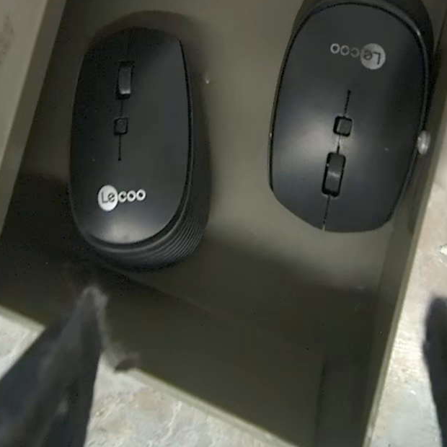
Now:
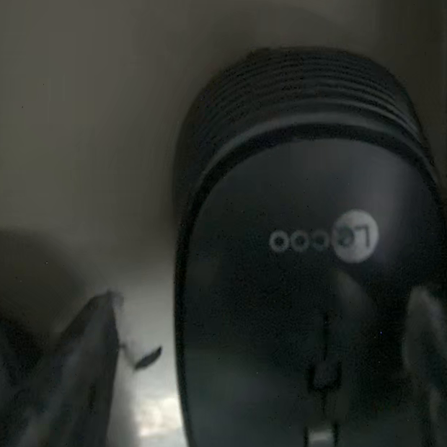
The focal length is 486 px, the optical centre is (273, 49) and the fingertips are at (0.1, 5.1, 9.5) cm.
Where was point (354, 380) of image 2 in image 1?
[357, 134]
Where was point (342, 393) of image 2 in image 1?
[350, 139]
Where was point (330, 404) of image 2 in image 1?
[343, 144]
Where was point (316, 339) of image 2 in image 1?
[341, 102]
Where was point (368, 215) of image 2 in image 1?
[381, 48]
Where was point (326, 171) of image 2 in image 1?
[367, 22]
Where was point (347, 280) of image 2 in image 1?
[364, 78]
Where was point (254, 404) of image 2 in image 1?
[307, 129]
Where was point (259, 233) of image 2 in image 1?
[327, 42]
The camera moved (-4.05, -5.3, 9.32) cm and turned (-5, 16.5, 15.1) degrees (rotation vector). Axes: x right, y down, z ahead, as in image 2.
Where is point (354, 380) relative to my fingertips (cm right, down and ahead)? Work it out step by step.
In image 1: (357, 134)
Lens distortion: small
With the camera's turn undone = (357, 134) rotated by (5, -16.5, -15.1) degrees = (231, 84)
Disparity in y = 84 - 380 = -296 px
Pixels from centre = 84 - 49 = 35 px
Depth = (focal length · move down - pixels from centre · move ahead) / disparity = (486 · (-5.3) - 35 · 9.32) / (-296) = (-2575.8 - 326.2) / (-296) = -2902 / (-296) = 9.8 cm
Right of the camera ≈ 1.7 cm
Down from the camera ≈ 6.3 cm
Offset = (right, down, depth) - fingertips = (1.7, 6.3, 9.8) - (0.1, 5.1, 9.5) = (1.6, 1.2, 0.3) cm
Would closing now pinch that exact spot? maybe
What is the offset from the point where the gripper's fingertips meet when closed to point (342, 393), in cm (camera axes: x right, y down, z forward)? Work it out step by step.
In image 1: (350, 139)
Lens distortion: small
With the camera's turn undone = (350, 139) rotated by (5, -16.5, -15.1) degrees = (225, 91)
Disparity in y = 91 - 393 = -302 px
Pixels from centre = 91 - 49 = 42 px
Depth = (focal length · move down - pixels from centre · move ahead) / disparity = (486 · (-5.3) - 42 · 9.32) / (-302) = (-2575.8 - 391.44) / (-302) = -2967.24 / (-302) = 9.8 cm
Right of the camera ≈ 1.4 cm
Down from the camera ≈ 6.5 cm
Offset = (right, down, depth) - fingertips = (1.4, 6.5, 9.8) - (0.1, 5.1, 9.5) = (1.3, 1.4, 0.3) cm
Would closing now pinch that exact spot? maybe
